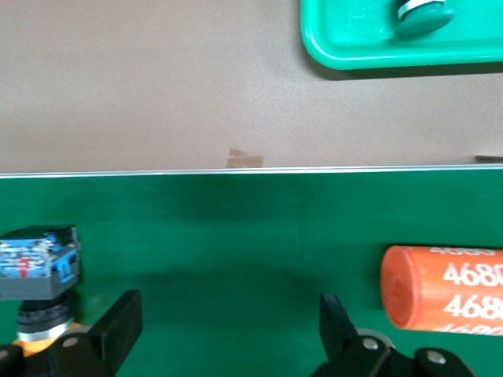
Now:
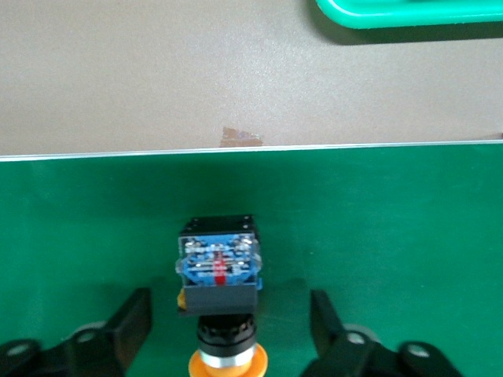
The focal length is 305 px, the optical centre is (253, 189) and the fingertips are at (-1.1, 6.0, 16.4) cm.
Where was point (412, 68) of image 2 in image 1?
[393, 100]
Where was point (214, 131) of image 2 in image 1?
[222, 152]
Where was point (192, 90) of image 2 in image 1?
[204, 118]
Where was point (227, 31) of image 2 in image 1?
[234, 69]
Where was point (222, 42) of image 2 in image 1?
[229, 78]
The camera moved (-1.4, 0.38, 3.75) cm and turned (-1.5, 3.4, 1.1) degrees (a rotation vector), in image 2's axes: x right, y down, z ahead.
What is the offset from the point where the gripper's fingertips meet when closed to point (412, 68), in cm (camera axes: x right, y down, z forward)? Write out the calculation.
Match in image 1: (393, 100)
Lens distortion: small
Corrected for the turn = (393, 100) rotated by (1.5, -3.4, -1.1) degrees = (371, 91)
Disparity in x = 371 - 412 = -41 px
Pixels from centre = 371 - 253 = 118 px
Depth = (focal length · move right - pixels from centre · move ahead) / disparity = (305 · (-1.4) - 118 · 3.75) / (-41) = (-427 - 442.5) / (-41) = -869.5 / (-41) = 21.2 cm
Right of the camera ≈ 11.2 cm
Down from the camera ≈ -8.5 cm
From the fingertips = (right, down, depth) - fingertips = (11.2, -8.5, 21.2) - (-1.1, 6.0, 16.4) = (12.3, -14.5, 4.8) cm
Would closing now pinch that exact spot? no
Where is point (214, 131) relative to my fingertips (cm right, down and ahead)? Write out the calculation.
Match in image 1: (222, 152)
Lens distortion: small
Corrected for the turn = (222, 152) rotated by (1.5, -3.4, -1.1) degrees = (203, 144)
Disparity in y = 144 - 131 = 13 px
Pixels from centre = 144 - 189 = -45 px
Depth = (focal length · move down - pixels from centre · move ahead) / disparity = (305 · 0.38 - (-45) · 3.75) / 13 = (115.9 - (-168.75)) / 13 = 284.65 / 13 = 21.9 cm
Right of the camera = (x - centre x) · depth / focal length = (214 - 253) · 21.9 / 305 = -2.8 cm
Down from the camera = (y - centre y) · depth / focal length = (131 - 189) · 21.9 / 305 = -4.2 cm
From the fingertips = (right, down, depth) - fingertips = (-2.8, -4.2, 21.9) - (-1.1, 6.0, 16.4) = (-1.7, -10.2, 5.5) cm
Would closing now pinch that exact spot? no
